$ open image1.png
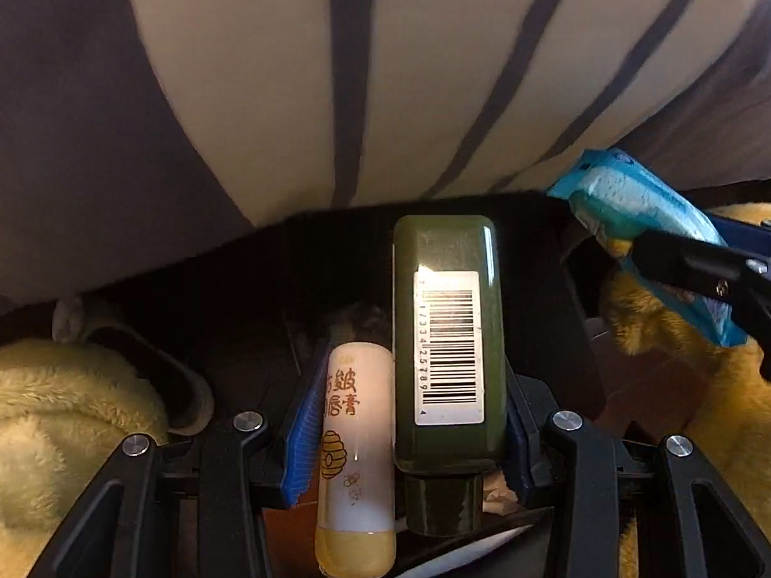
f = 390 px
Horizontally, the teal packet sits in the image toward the right.
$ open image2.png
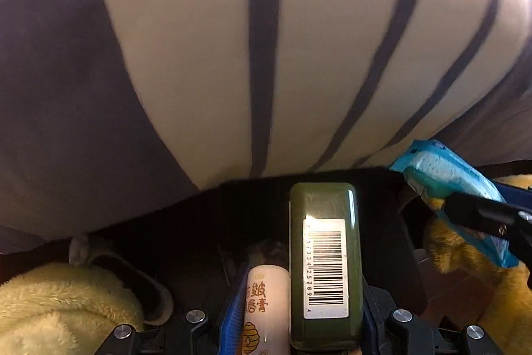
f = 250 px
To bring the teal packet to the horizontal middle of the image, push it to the left.
